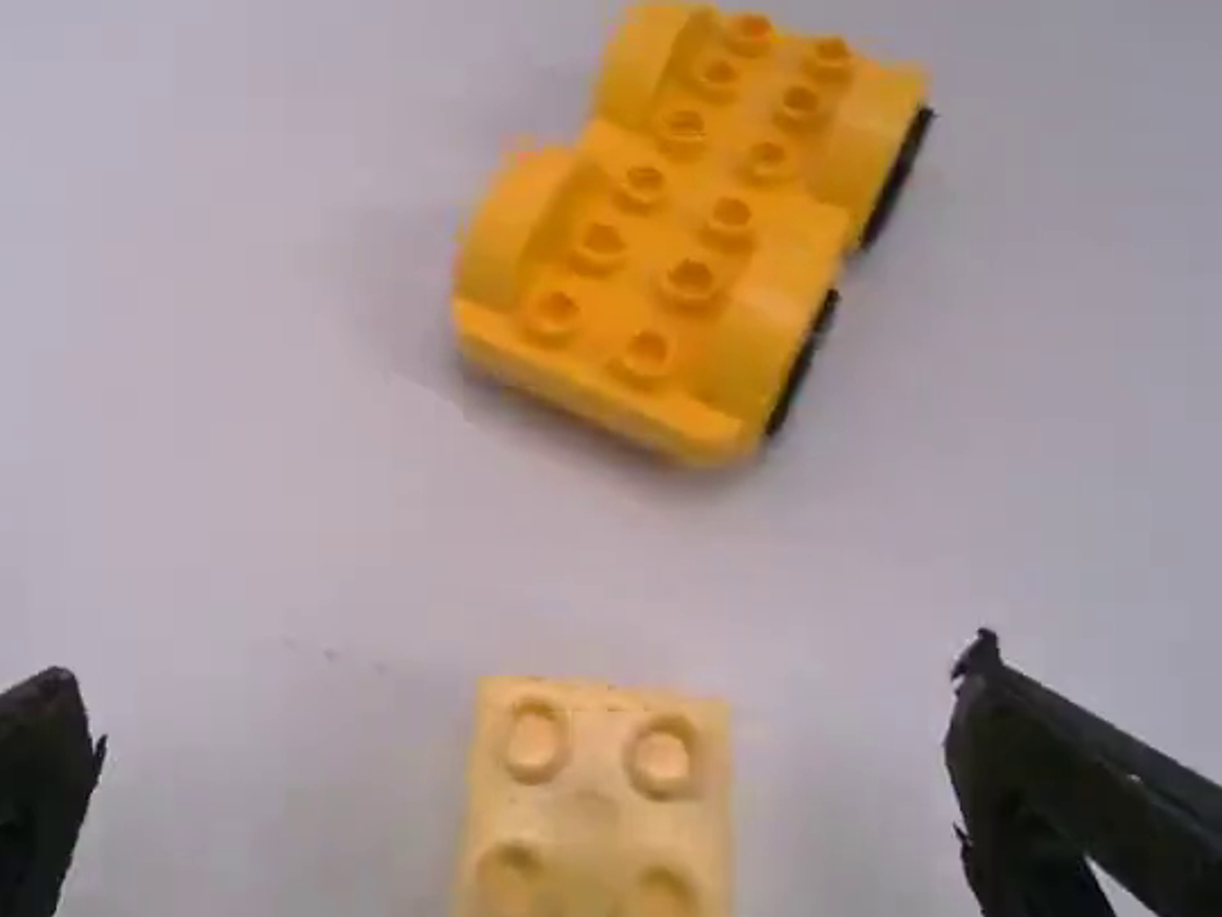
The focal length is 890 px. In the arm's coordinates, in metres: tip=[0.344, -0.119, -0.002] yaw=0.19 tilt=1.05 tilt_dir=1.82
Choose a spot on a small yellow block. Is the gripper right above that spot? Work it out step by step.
Small yellow block: at (595, 816)
Going straight down, the gripper lands at: (536, 746)
Offset right in the picture: about 0.007 m
Offset up in the picture: about -0.007 m
Picture right, in the arm's axes = (cos(yaw), sin(yaw)) = (cos(0.19), sin(0.19)) = (0.982, 0.189)
Picture up, in the arm's axes = (-sin(yaw), cos(yaw)) = (-0.189, 0.982)
Move = offset right * picture right + offset up * picture up = 0.007 * (0.982, 0.189) + (-0.007) * (-0.189, 0.982) = (0.008, -0.006) m
New position = tip + move = (0.344, -0.119) + (0.008, -0.006) = (0.352, -0.125) m
Length of the move = sqrt(0.008^2 + (-0.006)^2) = 0.010 m
Lined up (within 0.02 m)? 0.010 < 0.02, so yes
